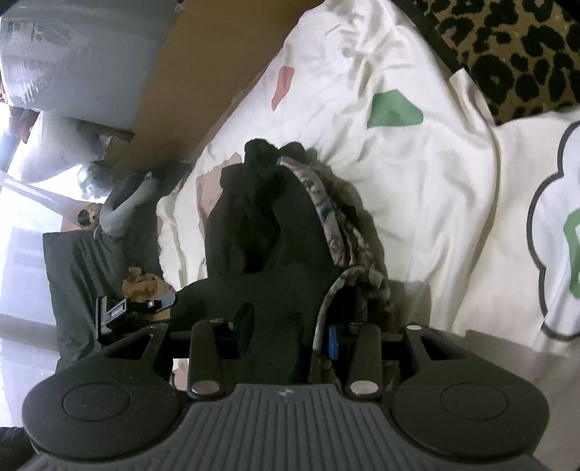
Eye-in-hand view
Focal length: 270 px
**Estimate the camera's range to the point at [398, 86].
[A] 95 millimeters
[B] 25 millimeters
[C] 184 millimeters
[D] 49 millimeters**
[C]

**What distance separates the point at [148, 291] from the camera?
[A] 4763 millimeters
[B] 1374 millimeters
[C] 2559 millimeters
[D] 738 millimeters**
[D]

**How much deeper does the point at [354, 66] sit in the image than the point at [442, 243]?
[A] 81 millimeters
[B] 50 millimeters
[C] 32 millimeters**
[A]

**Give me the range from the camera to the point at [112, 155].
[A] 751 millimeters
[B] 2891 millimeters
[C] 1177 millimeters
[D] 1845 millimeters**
[A]

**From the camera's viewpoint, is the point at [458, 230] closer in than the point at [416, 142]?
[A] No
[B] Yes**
[B]

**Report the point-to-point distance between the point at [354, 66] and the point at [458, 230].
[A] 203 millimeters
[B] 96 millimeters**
[A]

